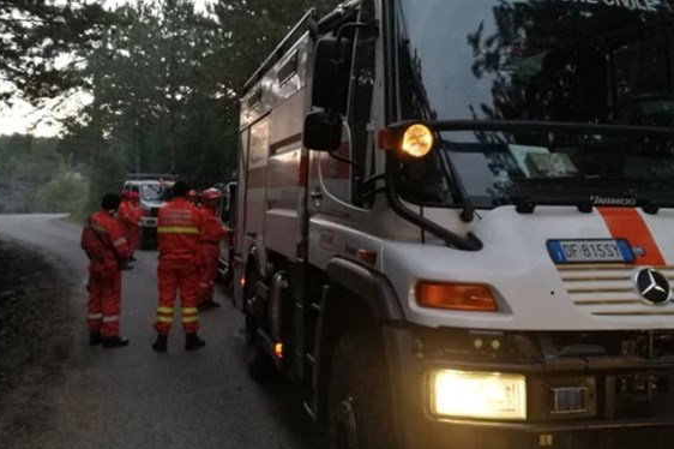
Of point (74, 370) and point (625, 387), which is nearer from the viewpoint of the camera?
point (625, 387)

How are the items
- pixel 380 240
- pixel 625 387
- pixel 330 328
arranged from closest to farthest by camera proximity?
pixel 625 387 → pixel 380 240 → pixel 330 328

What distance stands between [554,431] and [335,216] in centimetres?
189

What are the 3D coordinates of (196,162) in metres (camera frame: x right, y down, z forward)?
(-6.27, -2.75, 32.70)

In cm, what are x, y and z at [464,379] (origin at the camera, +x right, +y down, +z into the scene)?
(45, 55, 262)

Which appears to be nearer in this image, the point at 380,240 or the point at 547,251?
the point at 547,251

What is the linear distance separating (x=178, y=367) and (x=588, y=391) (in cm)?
542

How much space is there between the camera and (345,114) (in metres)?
3.88

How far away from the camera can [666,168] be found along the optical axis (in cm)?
324

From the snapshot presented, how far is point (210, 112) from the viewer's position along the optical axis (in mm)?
31674

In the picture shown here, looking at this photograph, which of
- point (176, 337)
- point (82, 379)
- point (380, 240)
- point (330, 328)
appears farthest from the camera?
point (176, 337)

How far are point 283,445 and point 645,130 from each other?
3.27 meters

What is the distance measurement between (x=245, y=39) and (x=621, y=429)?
1922 centimetres

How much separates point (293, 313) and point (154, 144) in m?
38.9

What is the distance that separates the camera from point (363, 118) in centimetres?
367

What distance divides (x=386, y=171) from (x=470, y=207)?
0.41 metres

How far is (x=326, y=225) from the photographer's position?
13.8 feet

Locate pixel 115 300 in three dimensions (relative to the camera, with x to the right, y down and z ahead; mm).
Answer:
(-2506, 862, 8322)

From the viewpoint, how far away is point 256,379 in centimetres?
686

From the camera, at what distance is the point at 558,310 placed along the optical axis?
2633 millimetres

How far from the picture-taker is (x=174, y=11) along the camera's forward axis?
4563 centimetres

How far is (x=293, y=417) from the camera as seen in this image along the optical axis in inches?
230

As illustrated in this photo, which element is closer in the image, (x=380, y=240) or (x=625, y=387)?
(x=625, y=387)
